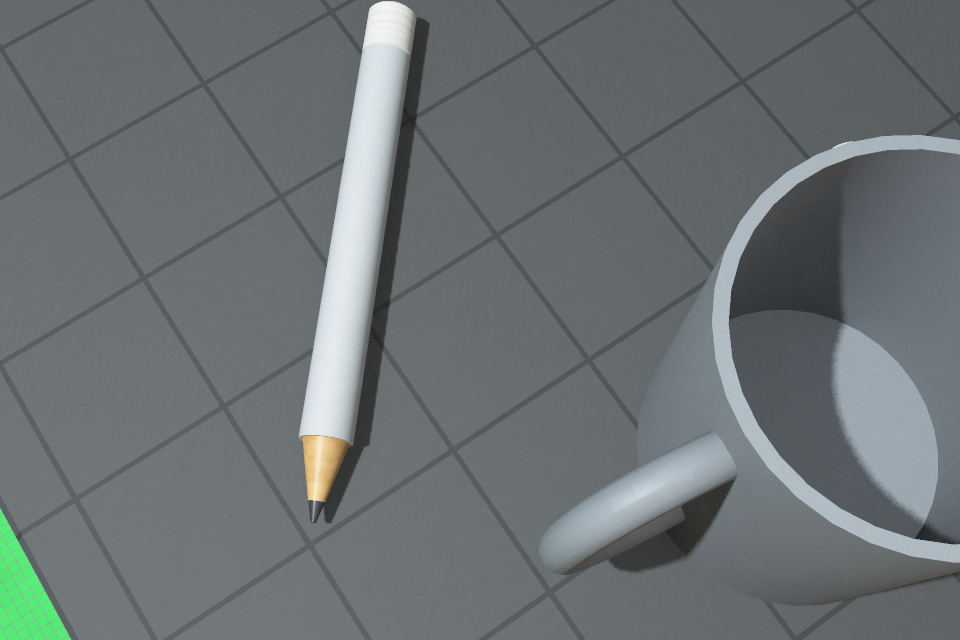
The camera is separated from the mug at pixel x=815, y=387 by 0.292m.
The camera is separated from the marker at pixel x=355, y=249 by 0.293m.
The camera is separated from the point at x=761, y=411 by 0.289m.
The camera is separated from the point at x=812, y=361 by 0.294m.
